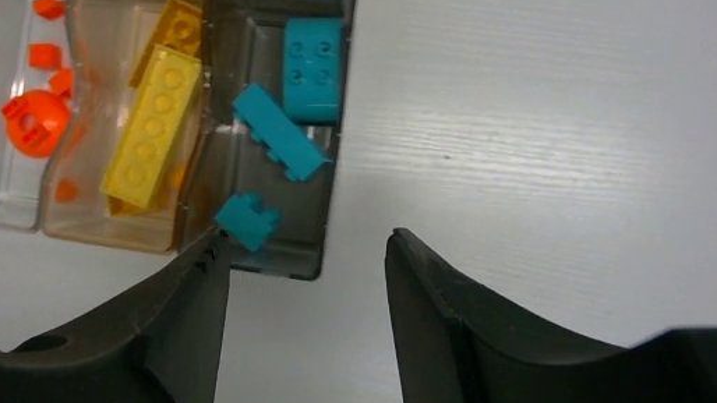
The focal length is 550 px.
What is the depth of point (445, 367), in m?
0.085
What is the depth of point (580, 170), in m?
0.335
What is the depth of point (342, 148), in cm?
35.3
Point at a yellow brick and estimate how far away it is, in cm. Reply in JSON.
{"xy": [172, 77], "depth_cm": 33.5}
